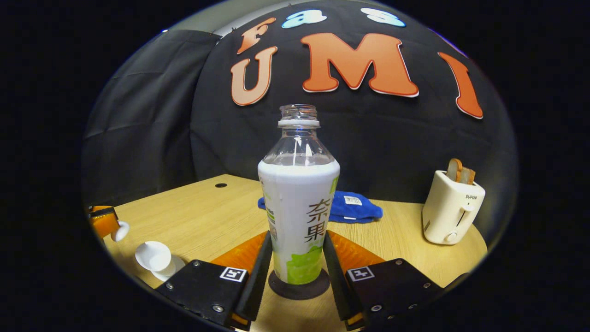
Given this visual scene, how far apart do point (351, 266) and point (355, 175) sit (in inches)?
14.41

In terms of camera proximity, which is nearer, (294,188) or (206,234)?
(294,188)

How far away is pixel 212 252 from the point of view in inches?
7.81

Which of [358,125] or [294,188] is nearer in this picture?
[294,188]

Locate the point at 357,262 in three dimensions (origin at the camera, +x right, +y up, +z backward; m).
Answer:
(0.045, -0.077, -0.080)

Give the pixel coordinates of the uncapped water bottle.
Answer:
(299, 203)

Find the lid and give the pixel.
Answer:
[121, 230]

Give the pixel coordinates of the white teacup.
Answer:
(155, 256)

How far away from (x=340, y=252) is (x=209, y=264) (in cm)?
9.9

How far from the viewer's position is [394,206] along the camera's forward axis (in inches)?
13.85

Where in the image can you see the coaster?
[299,288]

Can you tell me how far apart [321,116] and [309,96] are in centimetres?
8.3

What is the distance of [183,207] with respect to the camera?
0.341 m

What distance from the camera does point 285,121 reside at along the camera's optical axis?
0.319 ft

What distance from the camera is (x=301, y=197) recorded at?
0.087 meters

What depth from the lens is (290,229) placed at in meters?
0.097

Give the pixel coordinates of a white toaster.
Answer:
[449, 210]

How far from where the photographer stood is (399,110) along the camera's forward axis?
11.12 inches

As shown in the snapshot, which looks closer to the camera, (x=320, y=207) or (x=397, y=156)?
(x=320, y=207)

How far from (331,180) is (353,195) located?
1.088 feet

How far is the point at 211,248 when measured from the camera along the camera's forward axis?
0.689 ft

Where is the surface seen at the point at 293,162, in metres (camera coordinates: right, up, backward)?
(-0.001, 0.005, -0.089)
